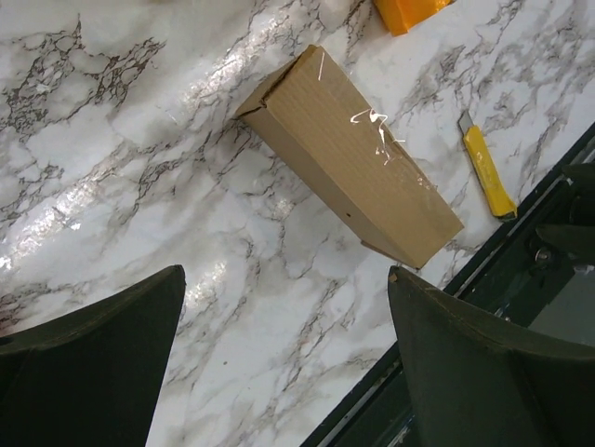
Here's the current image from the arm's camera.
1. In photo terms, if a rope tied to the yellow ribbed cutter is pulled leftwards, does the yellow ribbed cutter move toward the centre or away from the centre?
toward the centre
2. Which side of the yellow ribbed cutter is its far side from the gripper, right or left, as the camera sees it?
right
